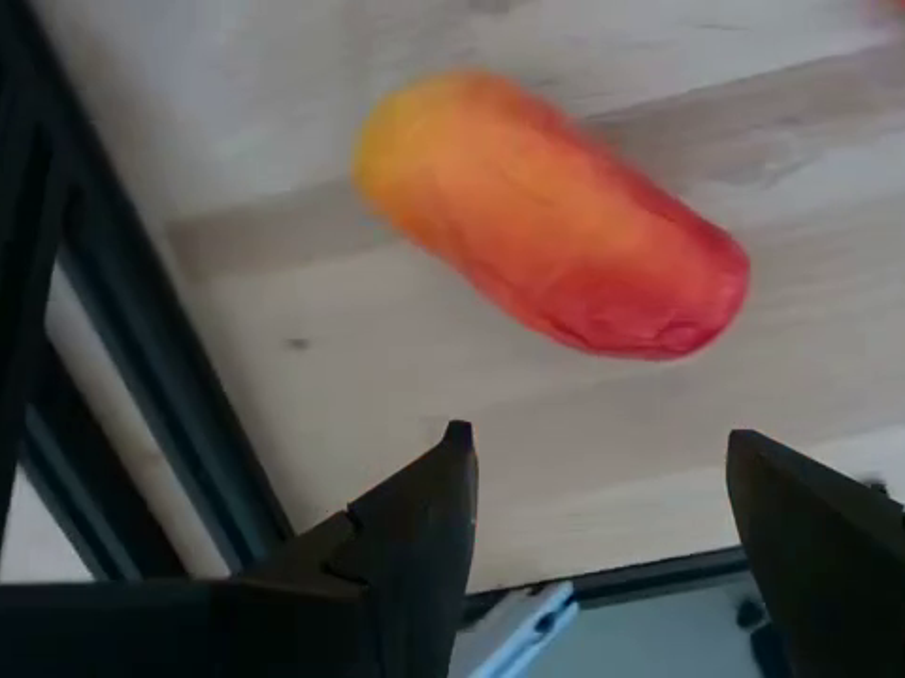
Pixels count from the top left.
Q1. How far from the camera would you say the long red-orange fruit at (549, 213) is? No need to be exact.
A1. 0.15 metres

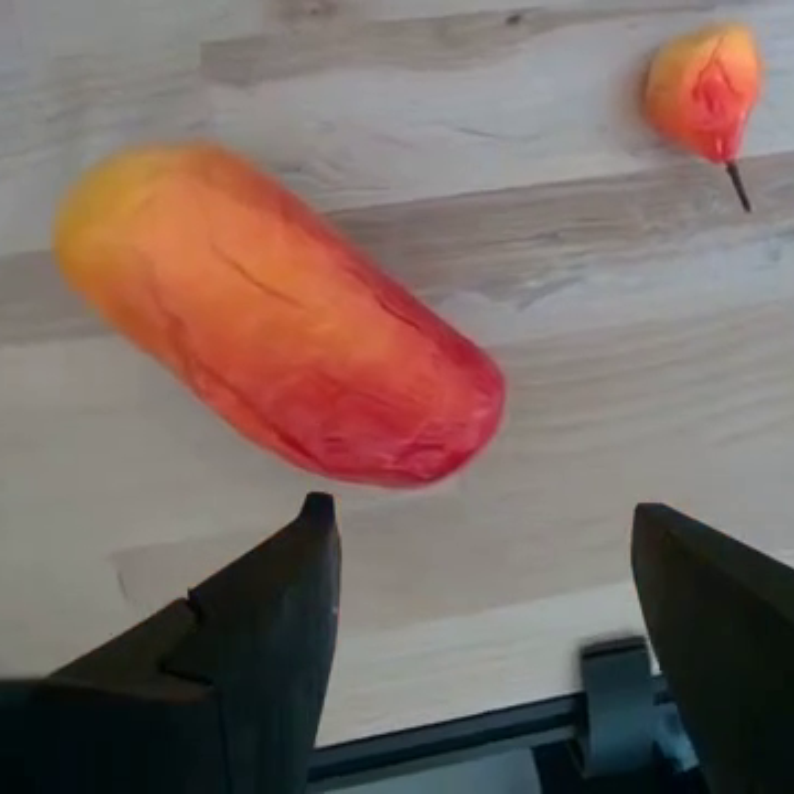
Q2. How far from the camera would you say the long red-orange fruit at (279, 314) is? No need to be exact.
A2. 0.15 metres

